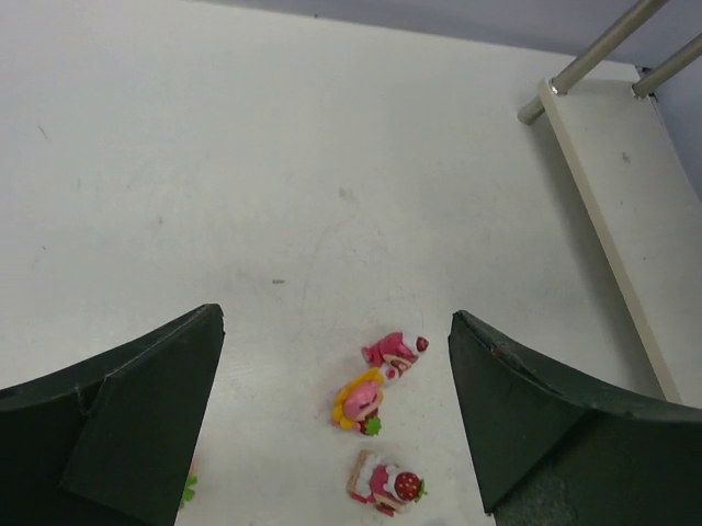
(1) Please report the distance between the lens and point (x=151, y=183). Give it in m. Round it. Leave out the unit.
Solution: 0.41
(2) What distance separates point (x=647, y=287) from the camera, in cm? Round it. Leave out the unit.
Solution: 50
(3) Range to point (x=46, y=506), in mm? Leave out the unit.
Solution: 68
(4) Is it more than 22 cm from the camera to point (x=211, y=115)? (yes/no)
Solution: Yes.
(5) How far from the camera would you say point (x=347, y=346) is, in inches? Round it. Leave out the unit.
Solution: 17
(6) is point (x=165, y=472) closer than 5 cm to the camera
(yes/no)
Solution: No.
